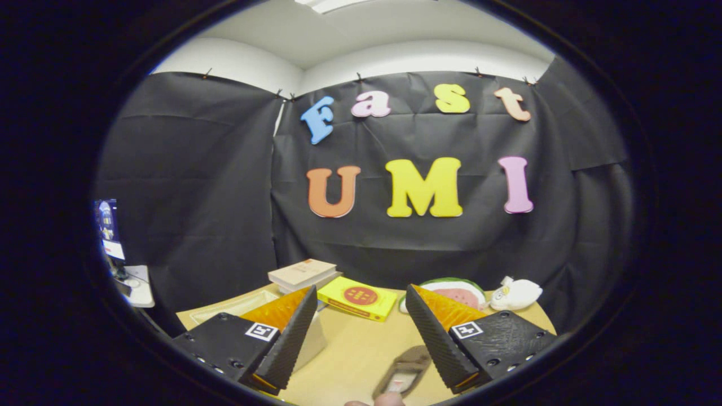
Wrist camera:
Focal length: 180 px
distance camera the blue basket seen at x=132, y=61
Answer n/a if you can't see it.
n/a
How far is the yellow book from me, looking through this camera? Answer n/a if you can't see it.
22.4 inches
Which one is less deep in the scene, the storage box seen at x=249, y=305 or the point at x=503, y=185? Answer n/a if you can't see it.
The storage box seen at x=249, y=305
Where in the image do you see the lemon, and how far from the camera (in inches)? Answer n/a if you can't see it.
n/a
